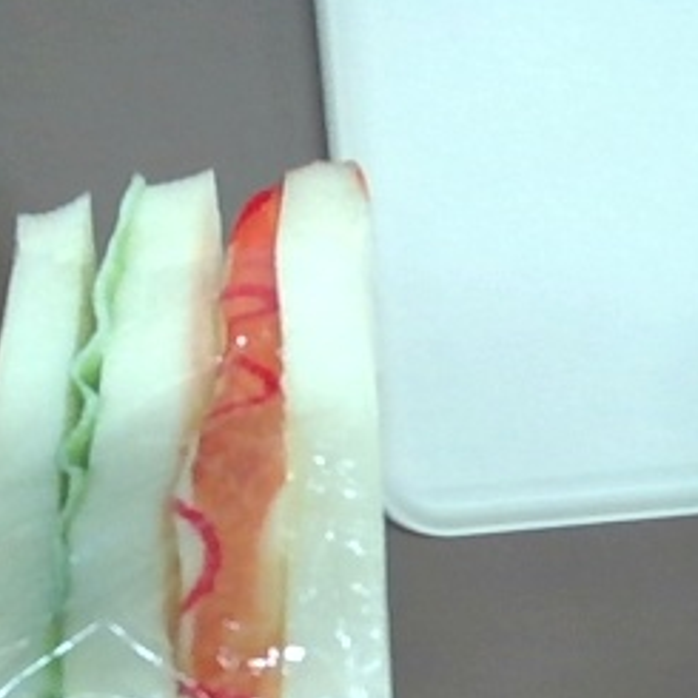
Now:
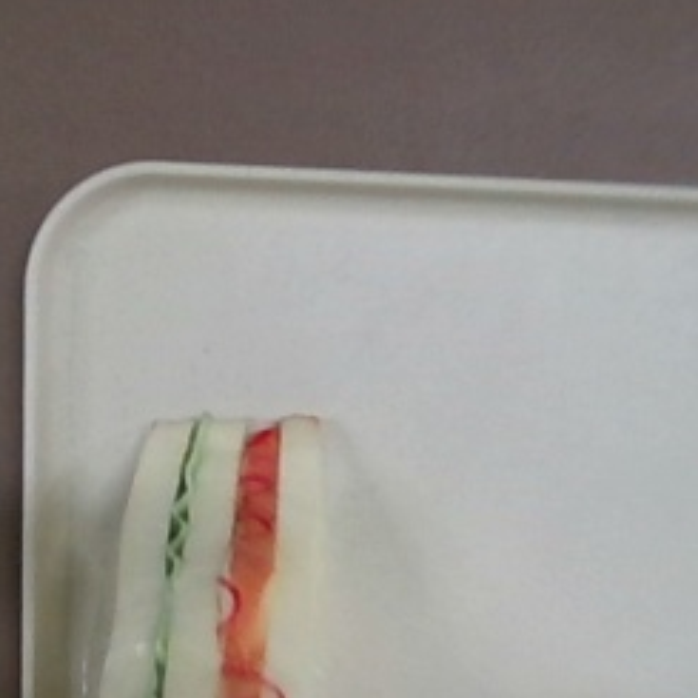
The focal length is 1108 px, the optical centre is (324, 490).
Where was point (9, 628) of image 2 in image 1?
hidden
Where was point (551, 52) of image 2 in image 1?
out of view
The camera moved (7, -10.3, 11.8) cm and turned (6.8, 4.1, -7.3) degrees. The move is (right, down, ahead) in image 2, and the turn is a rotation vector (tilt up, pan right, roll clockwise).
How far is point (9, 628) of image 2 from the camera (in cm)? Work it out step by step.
In image 1: hidden, so can't triangulate
Depth by eye ≈ 32.1 cm
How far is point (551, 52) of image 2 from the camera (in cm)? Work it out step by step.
In image 1: out of view, so can't triangulate
Depth by eye ≈ 30.8 cm
